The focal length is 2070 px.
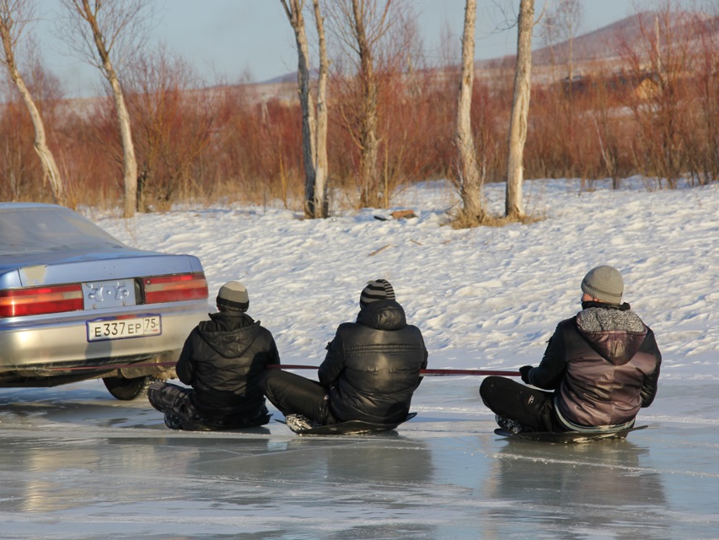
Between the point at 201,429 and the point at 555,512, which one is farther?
the point at 201,429

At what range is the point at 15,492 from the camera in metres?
10.1

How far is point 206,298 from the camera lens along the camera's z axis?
15148 millimetres

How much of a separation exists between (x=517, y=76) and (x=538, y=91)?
36.9m

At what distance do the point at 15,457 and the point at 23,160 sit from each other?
4531 centimetres

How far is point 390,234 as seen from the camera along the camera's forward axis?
34.4 meters

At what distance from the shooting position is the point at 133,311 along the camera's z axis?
14.2m

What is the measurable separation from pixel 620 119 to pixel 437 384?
32468mm

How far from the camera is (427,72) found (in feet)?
214

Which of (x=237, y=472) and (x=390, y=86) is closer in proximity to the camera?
(x=237, y=472)

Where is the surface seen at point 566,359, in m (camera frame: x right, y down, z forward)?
(1.14, 0.49, 11.37)

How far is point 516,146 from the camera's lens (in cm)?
3352

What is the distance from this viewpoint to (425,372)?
13.0 m

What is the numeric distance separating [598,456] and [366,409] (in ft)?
5.84

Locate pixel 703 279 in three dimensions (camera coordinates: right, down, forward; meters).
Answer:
(3.88, 0.11, 23.34)

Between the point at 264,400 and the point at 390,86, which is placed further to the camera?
the point at 390,86

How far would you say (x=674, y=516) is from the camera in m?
8.55

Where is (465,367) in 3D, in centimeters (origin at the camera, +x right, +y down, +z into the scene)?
(94, 86, 1835)

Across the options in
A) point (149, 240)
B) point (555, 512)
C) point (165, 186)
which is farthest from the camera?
point (165, 186)

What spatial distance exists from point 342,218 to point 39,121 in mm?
11359

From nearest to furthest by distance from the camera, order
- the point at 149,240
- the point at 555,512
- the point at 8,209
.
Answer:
1. the point at 555,512
2. the point at 8,209
3. the point at 149,240

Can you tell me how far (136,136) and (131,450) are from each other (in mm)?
38109

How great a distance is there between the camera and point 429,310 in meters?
24.0
